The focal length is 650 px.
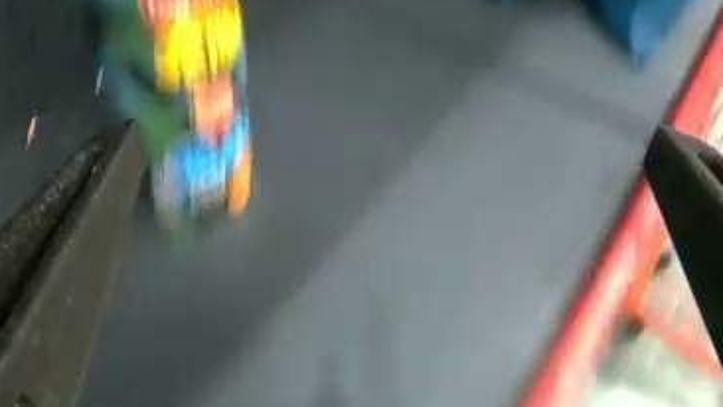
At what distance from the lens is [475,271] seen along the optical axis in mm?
360

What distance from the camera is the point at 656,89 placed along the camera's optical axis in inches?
18.09

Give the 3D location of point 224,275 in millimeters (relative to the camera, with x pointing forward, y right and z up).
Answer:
(343, -73, -38)

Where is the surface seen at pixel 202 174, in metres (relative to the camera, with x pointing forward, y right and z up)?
(0.326, -0.081, 0.015)

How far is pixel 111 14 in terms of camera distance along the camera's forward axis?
0.814 feet

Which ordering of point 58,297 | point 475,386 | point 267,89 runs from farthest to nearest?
point 267,89, point 475,386, point 58,297

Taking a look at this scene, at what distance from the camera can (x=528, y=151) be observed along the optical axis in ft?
1.362

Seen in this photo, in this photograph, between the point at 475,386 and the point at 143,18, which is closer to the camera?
the point at 143,18

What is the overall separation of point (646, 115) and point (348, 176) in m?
0.216

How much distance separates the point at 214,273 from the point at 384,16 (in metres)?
0.238

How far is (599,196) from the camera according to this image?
0.400m

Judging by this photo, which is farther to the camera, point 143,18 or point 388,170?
point 388,170

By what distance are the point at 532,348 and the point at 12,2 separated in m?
0.310

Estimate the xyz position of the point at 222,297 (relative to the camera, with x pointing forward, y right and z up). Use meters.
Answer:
(0.336, -0.072, -0.049)

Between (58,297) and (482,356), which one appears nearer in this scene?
(58,297)

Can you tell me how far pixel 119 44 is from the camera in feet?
0.853

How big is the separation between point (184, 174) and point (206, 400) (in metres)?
0.110

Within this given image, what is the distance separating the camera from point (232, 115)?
31.1 cm

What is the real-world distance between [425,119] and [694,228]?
31.7cm

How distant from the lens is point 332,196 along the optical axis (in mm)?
379

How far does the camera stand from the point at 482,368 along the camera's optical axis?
32.8 centimetres

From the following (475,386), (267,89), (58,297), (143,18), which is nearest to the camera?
(58,297)

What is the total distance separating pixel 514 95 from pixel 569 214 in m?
0.098
